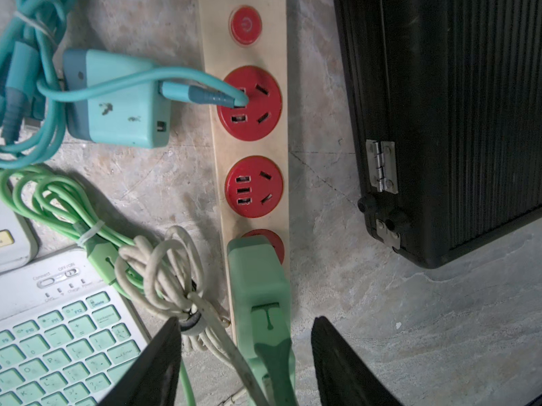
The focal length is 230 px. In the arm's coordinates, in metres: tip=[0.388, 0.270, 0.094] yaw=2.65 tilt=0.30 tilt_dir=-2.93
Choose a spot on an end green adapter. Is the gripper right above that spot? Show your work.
End green adapter: at (261, 298)
Spot straight below the gripper: (242, 331)
Offset right in the picture ≈ 0.010 m
Offset up in the picture ≈ 0.009 m
Picture right, in the arm's axes = (cos(yaw), sin(yaw)) = (cos(2.65), sin(2.65)) = (-0.882, 0.472)
Picture up, in the arm's axes = (-sin(yaw), cos(yaw)) = (-0.472, -0.882)
Move = offset right × picture right + offset up × picture up = 0.010 × (-0.882, 0.472) + 0.009 × (-0.472, -0.882) = (-0.013, -0.003) m
Goal = tip + move = (0.388, 0.270) + (-0.013, -0.003) = (0.375, 0.267) m
Length of the move = √((-0.013)² + (-0.003)²) = 0.013 m
Lined up (within 0.02 m)? 0.013 < 0.02, so yes
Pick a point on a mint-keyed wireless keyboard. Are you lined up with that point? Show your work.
Mint-keyed wireless keyboard: at (51, 356)
Spot straight below the gripper: (242, 331)
Offset right in the picture ≈ -0.125 m
Offset up in the picture ≈ -0.075 m
Picture right, in the arm's axes = (cos(yaw), sin(yaw)) = (cos(2.65), sin(2.65)) = (-0.882, 0.472)
Picture up, in the arm's axes = (-sin(yaw), cos(yaw)) = (-0.472, -0.882)
Move = offset right × picture right + offset up × picture up = -0.125 × (-0.882, 0.472) + (-0.075) × (-0.472, -0.882) = (0.146, 0.007) m
Goal = tip + move = (0.388, 0.270) + (0.146, 0.007) = (0.534, 0.277) m
Length of the move = √(0.146² + 0.007²) = 0.146 m
Lined up (within 0.02 m)? 0.146 ≥ 0.02, so no
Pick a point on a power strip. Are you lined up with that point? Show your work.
Power strip: at (243, 31)
Spot straight below the gripper: (242, 331)
Offset right in the picture ≈ 0.013 m
Offset up in the picture ≈ 0.122 m
Picture right, in the arm's axes = (cos(yaw), sin(yaw)) = (cos(2.65), sin(2.65)) = (-0.882, 0.472)
Picture up, in the arm's axes = (-sin(yaw), cos(yaw)) = (-0.472, -0.882)
Move = offset right × picture right + offset up × picture up = 0.013 × (-0.882, 0.472) + 0.122 × (-0.472, -0.882) = (-0.069, -0.101) m
Goal = tip + move = (0.388, 0.270) + (-0.069, -0.101) = (0.319, 0.169) m
Length of the move = √((-0.069)² + (-0.101)²) = 0.122 m
Lined up (within 0.02 m)? 0.122 ≥ 0.02, so no
